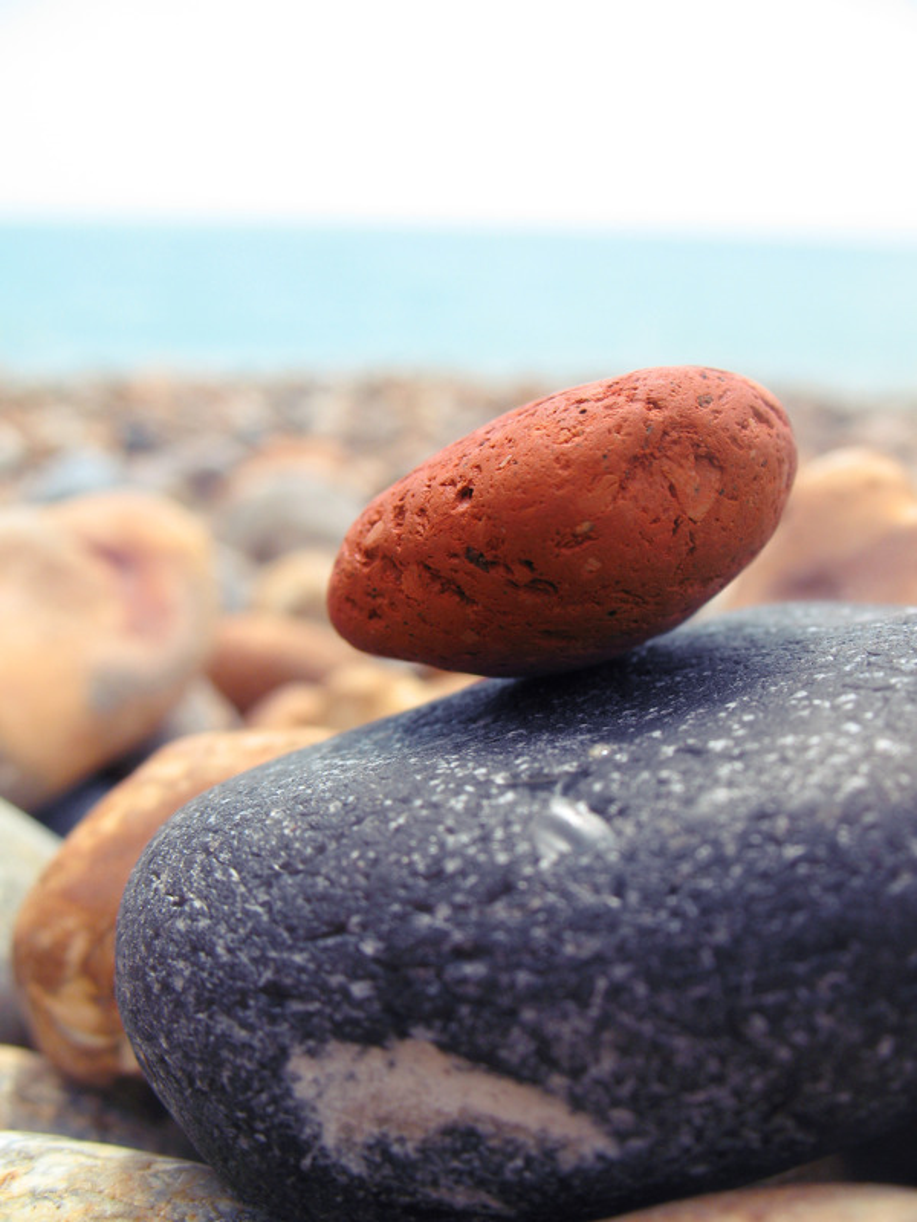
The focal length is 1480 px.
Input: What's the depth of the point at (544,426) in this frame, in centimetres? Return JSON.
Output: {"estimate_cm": 12.0}
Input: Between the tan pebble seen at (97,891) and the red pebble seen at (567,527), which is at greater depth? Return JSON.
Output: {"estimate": "tan pebble"}
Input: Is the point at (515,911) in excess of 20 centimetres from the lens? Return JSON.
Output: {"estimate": false}
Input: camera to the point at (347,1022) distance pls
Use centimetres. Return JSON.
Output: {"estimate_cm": 10.8}
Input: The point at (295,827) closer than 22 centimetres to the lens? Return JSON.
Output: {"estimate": true}
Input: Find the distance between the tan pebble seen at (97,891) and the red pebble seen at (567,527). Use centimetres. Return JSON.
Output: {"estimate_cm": 6.1}
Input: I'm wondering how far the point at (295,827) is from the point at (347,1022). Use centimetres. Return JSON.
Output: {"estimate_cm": 1.7}
